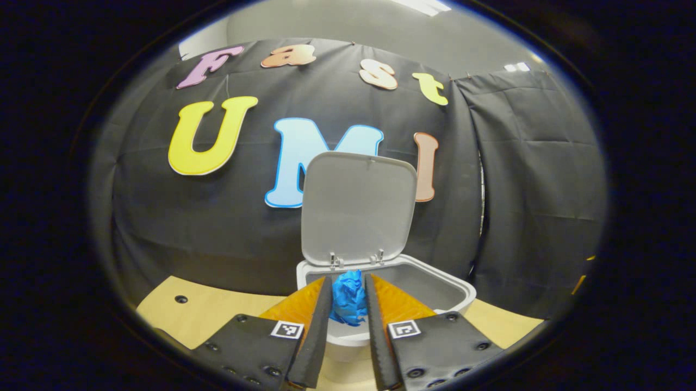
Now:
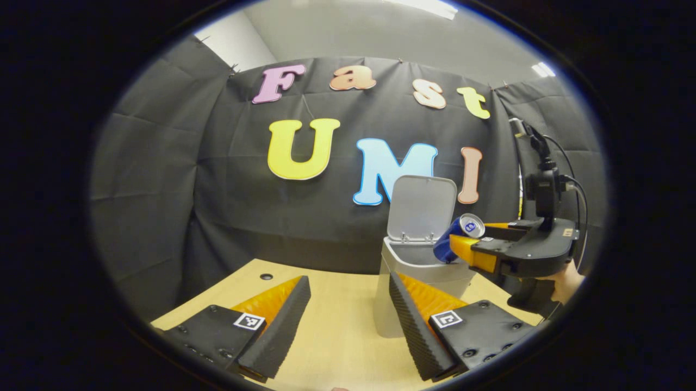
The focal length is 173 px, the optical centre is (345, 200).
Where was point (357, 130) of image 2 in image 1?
[279, 109]
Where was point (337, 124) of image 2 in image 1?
[254, 102]
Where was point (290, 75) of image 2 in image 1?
[224, 57]
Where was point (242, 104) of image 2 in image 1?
[168, 91]
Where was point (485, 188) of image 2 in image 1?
[442, 183]
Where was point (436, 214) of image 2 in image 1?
[387, 218]
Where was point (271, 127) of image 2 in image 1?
[181, 111]
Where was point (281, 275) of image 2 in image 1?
[196, 297]
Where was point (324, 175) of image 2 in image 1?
[230, 168]
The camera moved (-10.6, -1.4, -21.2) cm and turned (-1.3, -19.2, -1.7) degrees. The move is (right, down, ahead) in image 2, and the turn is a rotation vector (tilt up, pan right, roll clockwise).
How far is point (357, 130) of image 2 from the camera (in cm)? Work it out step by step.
Same point in image 1: (279, 109)
Lens distortion: too large to triangulate
Depth ≈ 75.9 cm
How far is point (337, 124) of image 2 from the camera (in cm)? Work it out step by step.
Same point in image 1: (254, 102)
Lens distortion: too large to triangulate
Depth ≈ 74.5 cm
